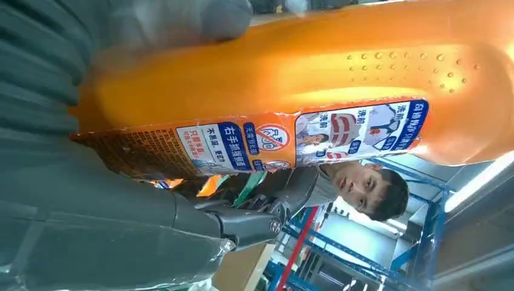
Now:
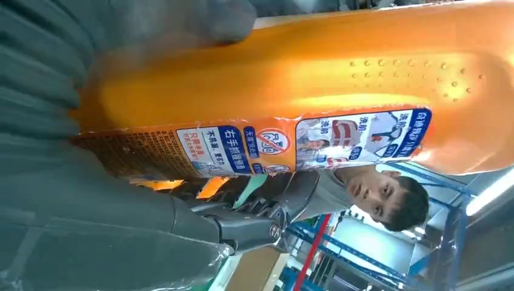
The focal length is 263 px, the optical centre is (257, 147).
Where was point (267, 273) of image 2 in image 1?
[251, 268]
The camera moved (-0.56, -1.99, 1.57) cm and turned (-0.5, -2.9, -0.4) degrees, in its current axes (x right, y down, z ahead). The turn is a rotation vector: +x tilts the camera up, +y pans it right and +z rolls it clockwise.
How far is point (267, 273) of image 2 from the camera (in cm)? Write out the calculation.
Same point in image 1: (251, 268)
Lens distortion: small
Corrected for the turn = (251, 268) rotated by (0.5, 2.9, 0.4) degrees = (263, 265)
Disparity in y = 265 - 273 = -8 px, too small to triangulate
Depth ≈ 84.6 cm
